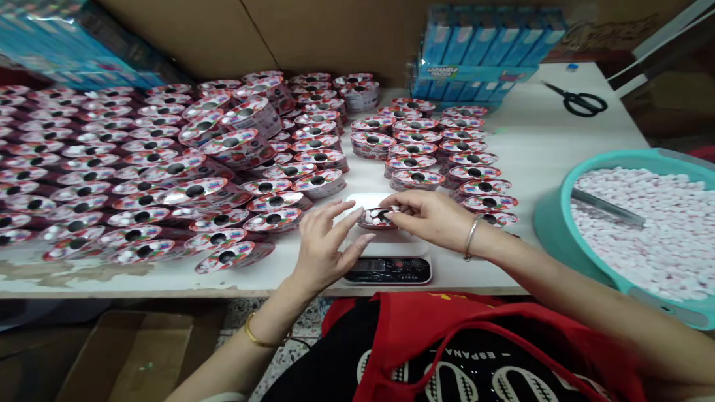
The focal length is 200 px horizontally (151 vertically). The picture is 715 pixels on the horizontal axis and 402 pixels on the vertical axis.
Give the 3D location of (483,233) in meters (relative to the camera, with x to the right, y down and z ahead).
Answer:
(0.113, 0.039, 0.172)

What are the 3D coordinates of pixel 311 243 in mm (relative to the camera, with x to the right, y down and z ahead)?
(-53, 66, 246)

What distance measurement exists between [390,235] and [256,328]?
0.226 meters

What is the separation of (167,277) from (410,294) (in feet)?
1.366

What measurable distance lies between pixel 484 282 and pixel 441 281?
0.240 feet

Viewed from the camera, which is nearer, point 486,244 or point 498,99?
point 486,244

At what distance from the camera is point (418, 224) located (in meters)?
0.205

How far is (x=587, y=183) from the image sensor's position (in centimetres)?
32.1

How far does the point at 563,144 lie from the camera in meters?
0.424

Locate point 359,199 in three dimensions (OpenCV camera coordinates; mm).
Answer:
(6, -3, 373)

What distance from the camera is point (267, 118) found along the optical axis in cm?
36.7

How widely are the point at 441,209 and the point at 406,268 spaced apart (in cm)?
19.1

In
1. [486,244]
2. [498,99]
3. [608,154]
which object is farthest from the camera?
[498,99]

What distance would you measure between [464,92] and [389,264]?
0.488 meters

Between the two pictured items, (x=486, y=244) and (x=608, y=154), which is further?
(x=608, y=154)

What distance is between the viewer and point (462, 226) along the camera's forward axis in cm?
18.0

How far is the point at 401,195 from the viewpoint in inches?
9.04

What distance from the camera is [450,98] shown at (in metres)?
0.435

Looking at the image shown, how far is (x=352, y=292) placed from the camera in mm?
343

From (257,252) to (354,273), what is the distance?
0.162 meters

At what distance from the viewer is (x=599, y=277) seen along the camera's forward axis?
23.6 centimetres

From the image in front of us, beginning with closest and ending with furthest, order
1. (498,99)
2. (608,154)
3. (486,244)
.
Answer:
(486,244), (608,154), (498,99)
